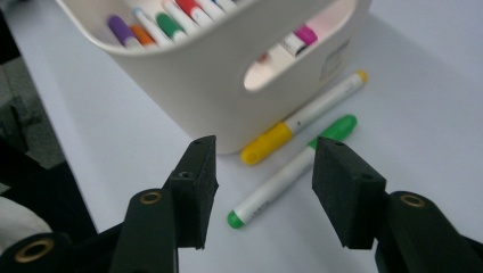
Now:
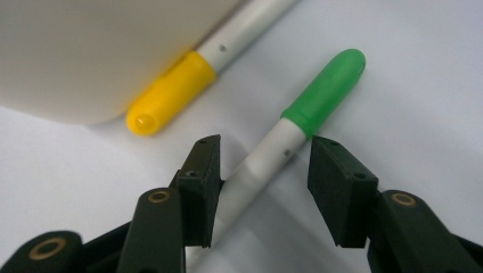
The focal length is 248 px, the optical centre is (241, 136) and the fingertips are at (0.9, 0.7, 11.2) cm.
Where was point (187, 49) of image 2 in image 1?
[278, 120]
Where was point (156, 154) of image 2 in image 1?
[253, 176]
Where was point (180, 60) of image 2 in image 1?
[274, 126]
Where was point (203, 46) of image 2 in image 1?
[287, 119]
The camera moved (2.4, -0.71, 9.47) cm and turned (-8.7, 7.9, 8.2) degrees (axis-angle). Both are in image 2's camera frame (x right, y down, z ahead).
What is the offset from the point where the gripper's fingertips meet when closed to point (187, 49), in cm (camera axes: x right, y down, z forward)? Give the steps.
Match in image 1: (278, 120)
Lens distortion: small
Without the rotation = (278, 120) rotated by (8.7, -7.9, -8.2) degrees = (239, 79)
Shift in x = 239 - 187 = 52 px
Pixels from centre = 239 - 241 = -2 px
Depth = (focal length * move right - pixels from centre * move ahead) / shift = (248 * 2.4 - (-2) * 9.47) / 52 = (595.2 - (-18.94)) / 52 = 614.14 / 52 = 11.8 cm
Right of the camera = (x - centre x) * depth / focal length = (187 - 241) * 11.8 / 248 = -2.6 cm
Down from the camera = (y - centre y) * depth / focal length = (49 - 136) * 11.8 / 248 = -4.1 cm
From the fingertips = (right, down, depth) - fingertips = (-2.6, -4.1, 11.8) - (0.9, 0.7, 11.2) = (-3.5, -4.8, 0.6) cm
Would the fingertips close on that exact spot? no
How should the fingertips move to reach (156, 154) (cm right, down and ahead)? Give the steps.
Match in image 1: (253, 176)
Lens distortion: small
Without the rotation = (253, 176) rotated by (8.7, -7.9, -8.2) degrees = (222, 138)
Shift in x = 222 - 156 = 66 px
Pixels from centre = 222 - 241 = -19 px
Depth = (focal length * move right - pixels from centre * move ahead) / shift = (248 * 2.4 - (-19) * 9.47) / 66 = (595.2 - (-179.93)) / 66 = 775.13 / 66 = 11.7 cm
Right of the camera = (x - centre x) * depth / focal length = (156 - 241) * 11.7 / 248 = -4.0 cm
Down from the camera = (y - centre y) * depth / focal length = (154 - 136) * 11.7 / 248 = 0.8 cm
From the fingertips = (right, down, depth) - fingertips = (-4.0, 0.8, 11.7) - (0.9, 0.7, 11.2) = (-4.9, 0.1, 0.5) cm
Would the fingertips close on that exact spot? maybe
